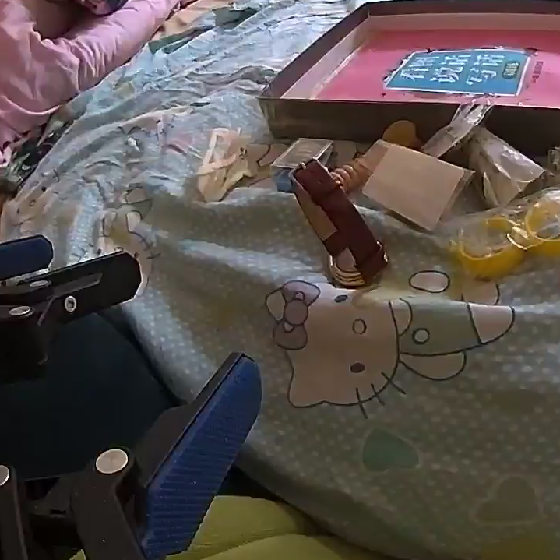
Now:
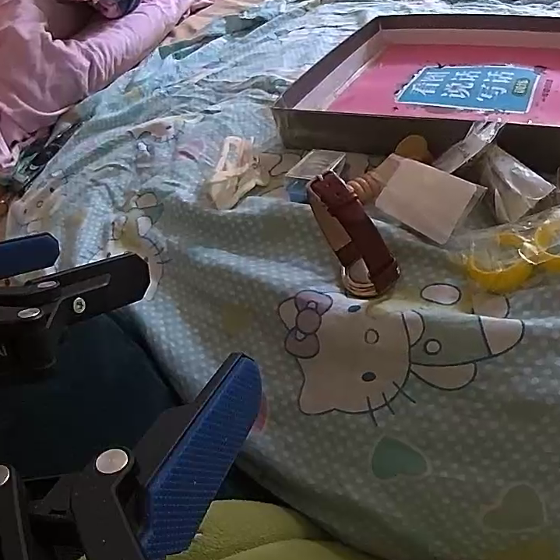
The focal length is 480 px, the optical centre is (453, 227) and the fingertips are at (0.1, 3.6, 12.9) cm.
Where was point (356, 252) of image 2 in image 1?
[342, 241]
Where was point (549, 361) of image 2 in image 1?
[541, 349]
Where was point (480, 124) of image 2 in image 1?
[468, 107]
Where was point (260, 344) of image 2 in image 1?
[250, 337]
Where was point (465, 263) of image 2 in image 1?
[454, 249]
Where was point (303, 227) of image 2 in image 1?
[291, 217]
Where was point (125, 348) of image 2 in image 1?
[116, 345]
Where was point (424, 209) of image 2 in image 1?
[411, 196]
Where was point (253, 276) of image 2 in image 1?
[241, 268]
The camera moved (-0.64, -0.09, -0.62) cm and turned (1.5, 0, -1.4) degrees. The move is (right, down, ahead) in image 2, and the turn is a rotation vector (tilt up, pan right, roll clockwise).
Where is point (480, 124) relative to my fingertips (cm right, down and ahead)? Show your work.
Match in image 1: (468, 107)
Lens distortion: small
Without the rotation = (468, 107) rotated by (-1.5, 0, 1.4) degrees = (471, 121)
Disparity in x = 471 - 480 = -9 px, too small to triangulate
Estimated depth ≈ 31.4 cm
Right of the camera ≈ 1.8 cm
Down from the camera ≈ -6.9 cm
From the fingertips = (right, down, depth) - fingertips = (1.8, -6.9, 31.4) - (0.1, 3.6, 12.9) = (1.7, -10.5, 18.5) cm
Between the fingers? no
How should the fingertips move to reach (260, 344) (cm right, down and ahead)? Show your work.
Match in image 1: (250, 337)
Lens distortion: too large to triangulate
Estimated depth ≈ 26.4 cm
Right of the camera ≈ -11.5 cm
Down from the camera ≈ 7.0 cm
From the fingertips = (right, down, depth) - fingertips = (-11.5, 7.0, 26.4) - (0.1, 3.6, 12.9) = (-11.6, 3.4, 13.5) cm
Between the fingers? no
